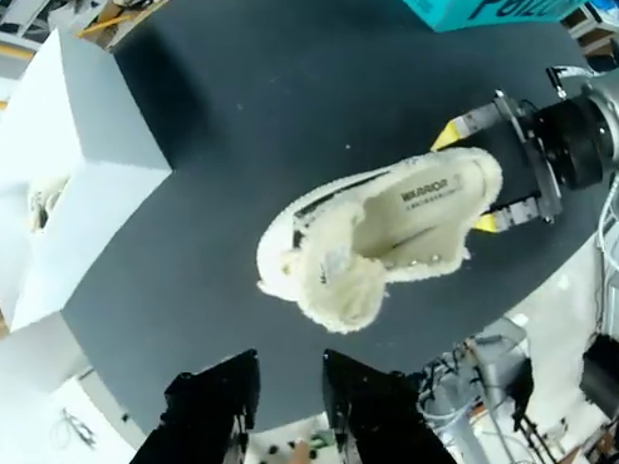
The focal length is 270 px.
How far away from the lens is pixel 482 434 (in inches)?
28.23

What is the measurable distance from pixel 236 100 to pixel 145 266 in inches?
9.54

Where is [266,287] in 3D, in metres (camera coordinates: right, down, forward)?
(-0.046, 0.060, 0.280)

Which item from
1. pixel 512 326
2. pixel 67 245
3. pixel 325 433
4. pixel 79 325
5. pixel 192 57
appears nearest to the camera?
pixel 67 245

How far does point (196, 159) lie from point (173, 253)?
0.119 metres

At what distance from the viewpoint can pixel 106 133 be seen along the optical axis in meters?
0.189

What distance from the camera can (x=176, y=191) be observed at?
290 millimetres

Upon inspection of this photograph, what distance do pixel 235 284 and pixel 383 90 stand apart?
0.282 metres

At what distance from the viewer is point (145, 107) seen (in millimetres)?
282

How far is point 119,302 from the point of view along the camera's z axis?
1.030 ft

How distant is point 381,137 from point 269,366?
30.6cm

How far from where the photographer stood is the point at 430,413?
770 millimetres

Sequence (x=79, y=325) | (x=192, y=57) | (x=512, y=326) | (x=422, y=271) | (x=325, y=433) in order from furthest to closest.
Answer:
1. (x=325, y=433)
2. (x=512, y=326)
3. (x=79, y=325)
4. (x=192, y=57)
5. (x=422, y=271)

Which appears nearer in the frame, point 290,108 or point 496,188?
point 496,188

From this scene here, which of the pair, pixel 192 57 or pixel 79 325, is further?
pixel 79 325

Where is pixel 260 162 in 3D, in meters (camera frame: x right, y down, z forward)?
(-0.052, -0.077, 0.281)

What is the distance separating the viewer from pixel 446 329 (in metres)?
0.284

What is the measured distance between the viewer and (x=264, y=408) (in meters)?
0.314

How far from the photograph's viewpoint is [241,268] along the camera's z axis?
0.964 ft

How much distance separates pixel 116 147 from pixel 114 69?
209 millimetres

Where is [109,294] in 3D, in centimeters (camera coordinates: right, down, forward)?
(-30.4, 8.8, 31.4)

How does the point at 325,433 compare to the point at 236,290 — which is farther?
the point at 325,433

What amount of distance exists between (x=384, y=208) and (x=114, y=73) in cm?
41.4
